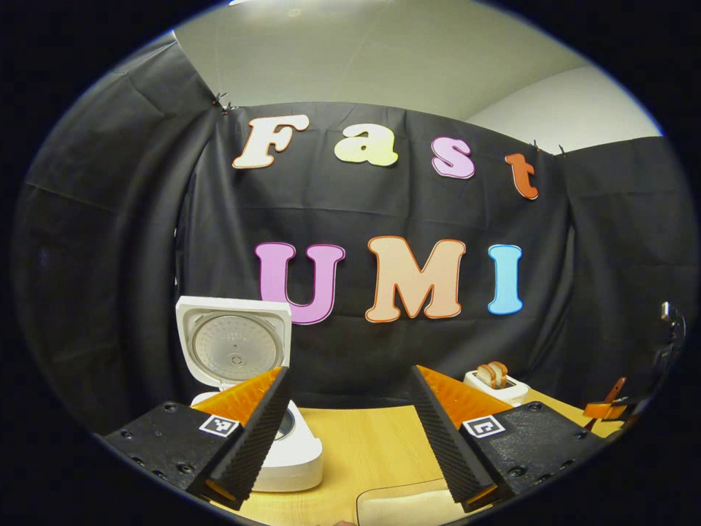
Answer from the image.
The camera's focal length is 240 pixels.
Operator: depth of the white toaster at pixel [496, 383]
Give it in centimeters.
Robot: 47.3cm.
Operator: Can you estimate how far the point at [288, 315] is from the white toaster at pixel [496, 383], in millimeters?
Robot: 594mm.
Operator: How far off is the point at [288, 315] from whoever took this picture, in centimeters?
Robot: 44.7cm.
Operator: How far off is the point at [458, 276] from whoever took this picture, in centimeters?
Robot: 78.7cm.
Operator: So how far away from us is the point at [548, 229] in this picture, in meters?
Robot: 0.801m.
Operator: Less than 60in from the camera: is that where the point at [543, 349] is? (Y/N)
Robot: Y.
